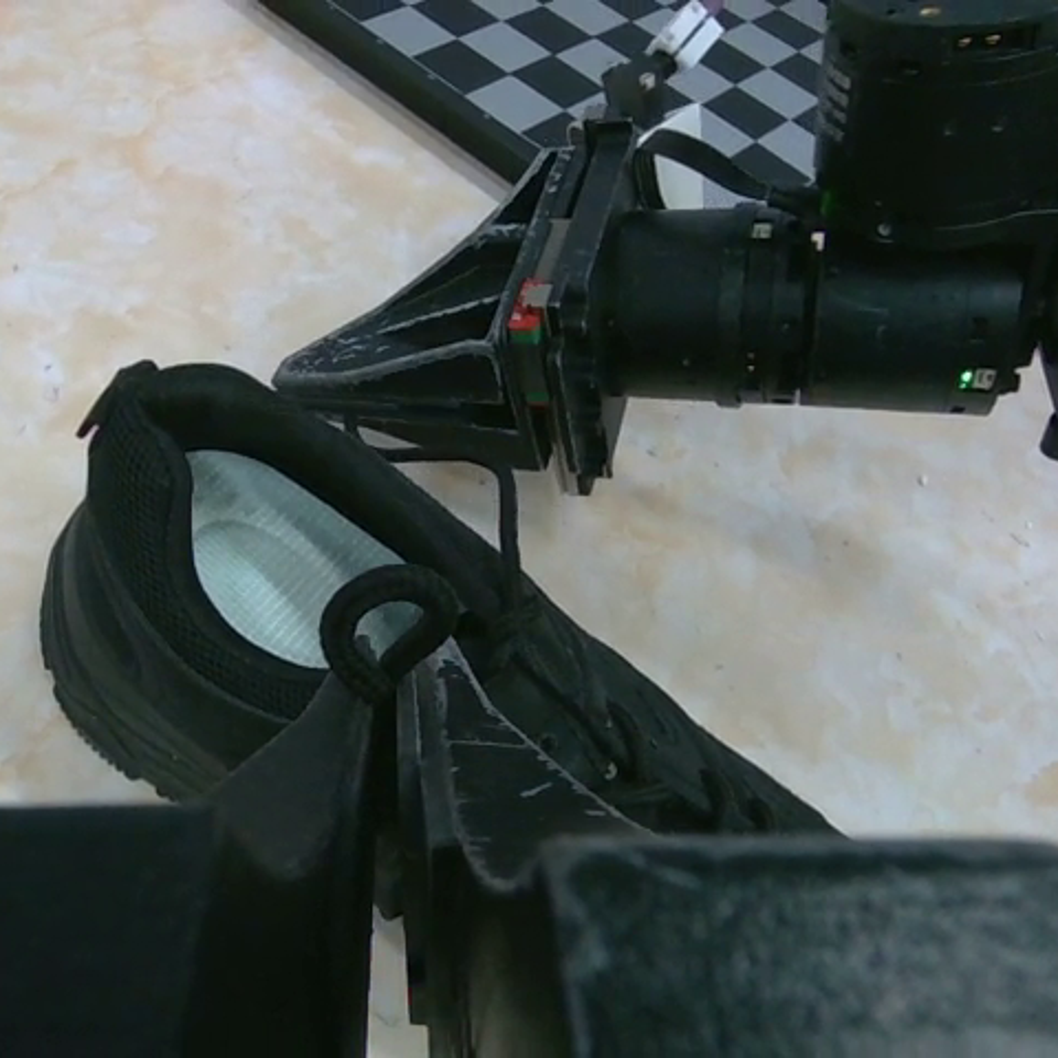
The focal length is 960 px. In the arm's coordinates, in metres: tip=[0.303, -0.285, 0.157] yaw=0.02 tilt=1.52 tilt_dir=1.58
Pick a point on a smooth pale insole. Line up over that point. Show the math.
Smooth pale insole: at (278, 549)
Where the gripper would land: (330, 909)
Gap right in the image ≈ -0.022 m
Gap up in the image ≈ 0.061 m
Image right, in the arm's axes = (cos(yaw), sin(yaw)) = (cos(0.02), sin(0.02)) = (1.000, 0.020)
Image up, in the arm's axes = (-sin(yaw), cos(yaw)) = (-0.020, 1.000)
Move = gap right × image right + gap up × image up = -0.022 × (1.000, 0.020) + 0.061 × (-0.020, 1.000) = (-0.023, 0.061) m
Goal = tip + move = (0.303, -0.285) + (-0.023, 0.061) = (0.280, -0.224) m
Length of the move = √((-0.023)² + 0.061²) = 0.065 m
Lined up before the move (within 0.02 m)? 0.065 ≥ 0.02, so no
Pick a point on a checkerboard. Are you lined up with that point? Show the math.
Checkerboard: at (492, 65)
Where the gripper would land: (330, 909)
Gap right in the image ≈ 0.061 m
Gap up in the image ≈ 0.403 m
Image right, in the arm's axes = (cos(yaw), sin(yaw)) = (cos(0.02), sin(0.02)) = (1.000, 0.020)
Image up, in the arm's axes = (-sin(yaw), cos(yaw)) = (-0.020, 1.000)
Move = gap right × image right + gap up × image up = 0.061 × (1.000, 0.020) + 0.403 × (-0.020, 1.000) = (0.053, 0.404) m
Goal = tip + move = (0.303, -0.285) + (0.053, 0.404) = (0.356, 0.119) m
Length of the move = √(0.053² + 0.404²) = 0.407 m
Lined up (within 0.02 m)? 0.407 ≥ 0.02, so no
